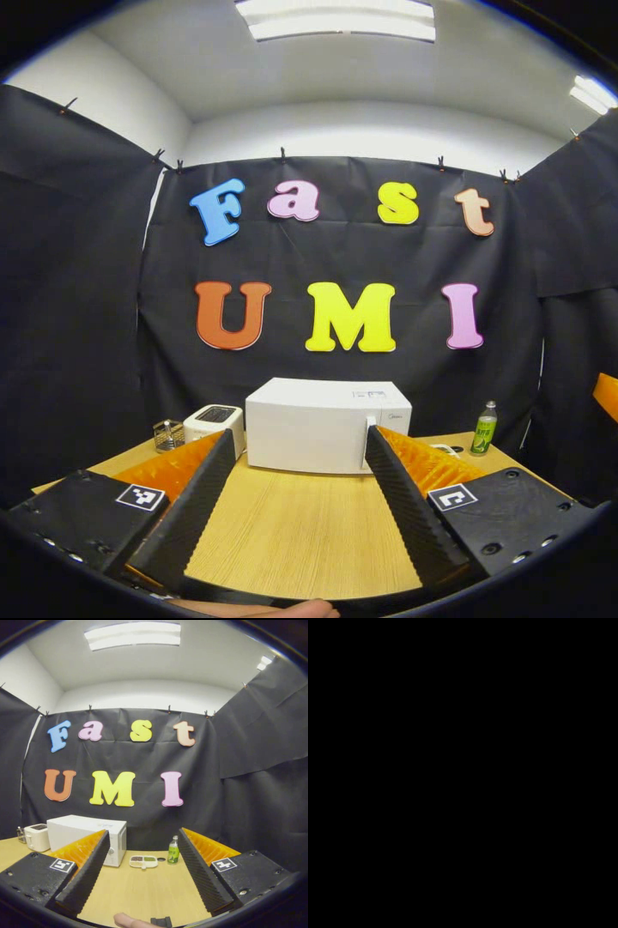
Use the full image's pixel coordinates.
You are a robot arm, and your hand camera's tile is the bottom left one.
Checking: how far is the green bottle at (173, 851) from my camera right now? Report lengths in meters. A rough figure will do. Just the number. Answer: 0.61
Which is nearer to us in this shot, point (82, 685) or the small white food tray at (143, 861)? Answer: small white food tray at (143, 861)
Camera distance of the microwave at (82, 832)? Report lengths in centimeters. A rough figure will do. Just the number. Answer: 55
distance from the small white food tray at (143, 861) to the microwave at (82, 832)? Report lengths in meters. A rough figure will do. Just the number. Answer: 0.39
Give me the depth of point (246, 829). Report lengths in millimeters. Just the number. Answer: 667
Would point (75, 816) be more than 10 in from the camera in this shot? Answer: yes
